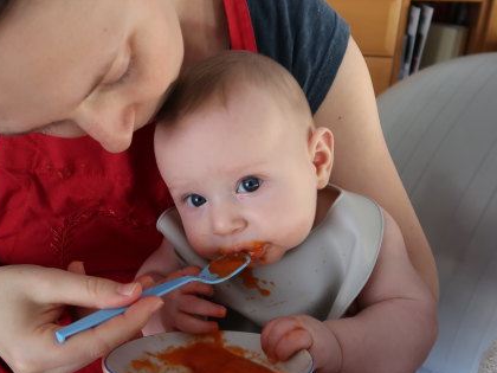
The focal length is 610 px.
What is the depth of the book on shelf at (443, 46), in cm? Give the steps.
Edges: (419, 69), (466, 28)
Actual size ≈ 27.1 cm
Apparent size = √((466 − 419)² + (69 − 28)²) = 62 px
Distance from the camera = focal length × actual size / apparent size = 610 × 27.1 / 62 = 266.6 cm
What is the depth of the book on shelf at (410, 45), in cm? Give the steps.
Edges: (416, 3), (404, 77)
Actual size ≈ 32.4 cm
Apparent size = √((416 − 404)² + (77 − 3)²) = 75 px
Distance from the camera = focal length × actual size / apparent size = 610 × 32.4 / 75 = 263.5 cm
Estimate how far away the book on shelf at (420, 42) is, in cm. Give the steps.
Edges: (427, 4), (417, 71)
Actual size ≈ 29.2 cm
Apparent size = √((427 − 417)² + (71 − 4)²) = 68 px
Distance from the camera = focal length × actual size / apparent size = 610 × 29.2 / 68 = 261.9 cm
